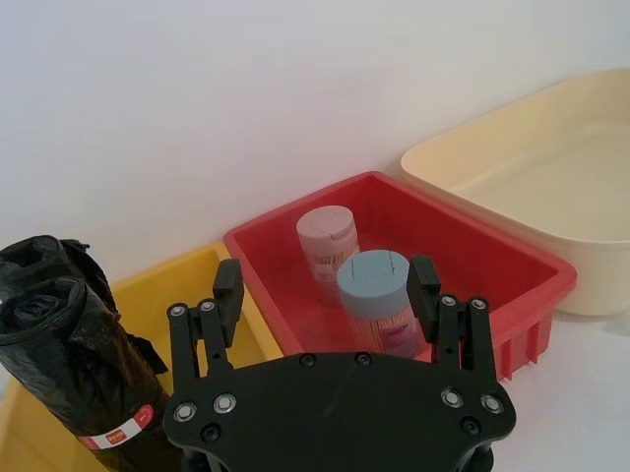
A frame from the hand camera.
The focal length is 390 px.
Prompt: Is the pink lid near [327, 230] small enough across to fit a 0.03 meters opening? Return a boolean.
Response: false

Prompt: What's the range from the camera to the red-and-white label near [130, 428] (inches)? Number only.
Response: 7.5

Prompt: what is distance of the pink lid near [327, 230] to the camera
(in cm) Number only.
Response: 32.8

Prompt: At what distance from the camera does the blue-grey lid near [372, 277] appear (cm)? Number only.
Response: 25.8

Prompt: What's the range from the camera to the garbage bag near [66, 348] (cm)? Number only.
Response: 16.1

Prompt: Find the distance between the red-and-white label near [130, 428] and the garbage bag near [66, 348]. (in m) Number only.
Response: 0.058

